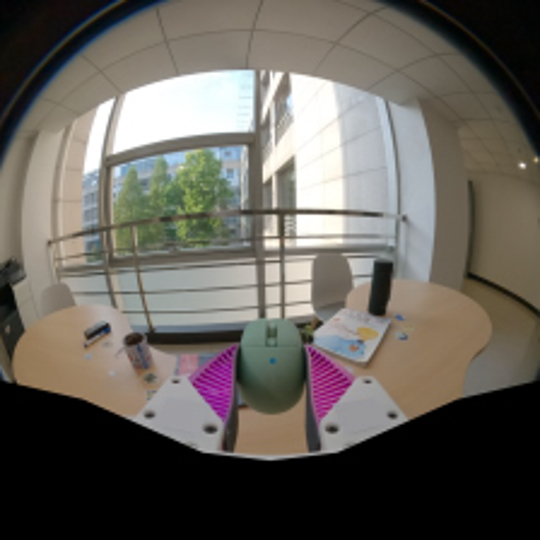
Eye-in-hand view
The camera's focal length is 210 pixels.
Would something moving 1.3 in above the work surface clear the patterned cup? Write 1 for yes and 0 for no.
0

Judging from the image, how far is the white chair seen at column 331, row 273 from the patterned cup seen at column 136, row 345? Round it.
I get 53 in.

